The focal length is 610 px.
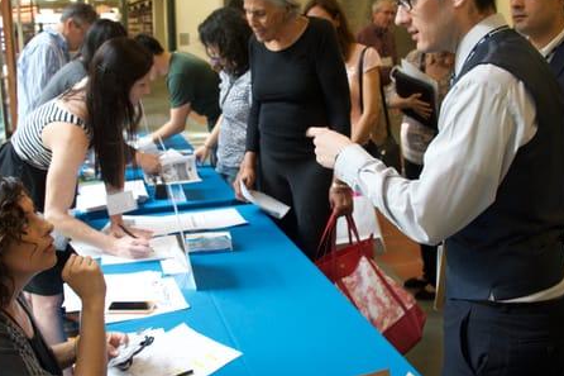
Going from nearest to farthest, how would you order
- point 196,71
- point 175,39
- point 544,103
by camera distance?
1. point 544,103
2. point 196,71
3. point 175,39

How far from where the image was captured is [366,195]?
1.14 metres

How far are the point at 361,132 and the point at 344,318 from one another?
1485 mm

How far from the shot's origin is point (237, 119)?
2.72 meters

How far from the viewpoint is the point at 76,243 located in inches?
72.7

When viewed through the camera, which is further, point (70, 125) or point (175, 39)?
point (175, 39)

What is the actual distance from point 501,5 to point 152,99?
13.9ft

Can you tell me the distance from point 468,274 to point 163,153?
6.92ft

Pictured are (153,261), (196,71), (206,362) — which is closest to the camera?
(206,362)

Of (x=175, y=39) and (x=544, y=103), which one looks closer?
(x=544, y=103)

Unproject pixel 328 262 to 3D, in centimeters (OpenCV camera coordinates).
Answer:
(14, 23, 190)

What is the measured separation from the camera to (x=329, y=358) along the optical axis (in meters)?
1.31

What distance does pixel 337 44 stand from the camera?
2.19m

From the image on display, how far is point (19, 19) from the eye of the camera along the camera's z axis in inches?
241

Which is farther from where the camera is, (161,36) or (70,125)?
(161,36)

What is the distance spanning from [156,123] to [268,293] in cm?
443

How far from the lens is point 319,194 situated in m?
2.18

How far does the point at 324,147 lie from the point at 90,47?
6.52 ft

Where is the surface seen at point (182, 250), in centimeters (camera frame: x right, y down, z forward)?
(-30, 18, 184)

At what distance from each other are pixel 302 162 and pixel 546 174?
1235 mm

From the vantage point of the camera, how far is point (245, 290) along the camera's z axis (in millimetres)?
1648

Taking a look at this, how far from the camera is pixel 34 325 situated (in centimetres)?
122

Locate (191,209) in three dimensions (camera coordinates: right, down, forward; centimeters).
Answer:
(-36, 8, 242)
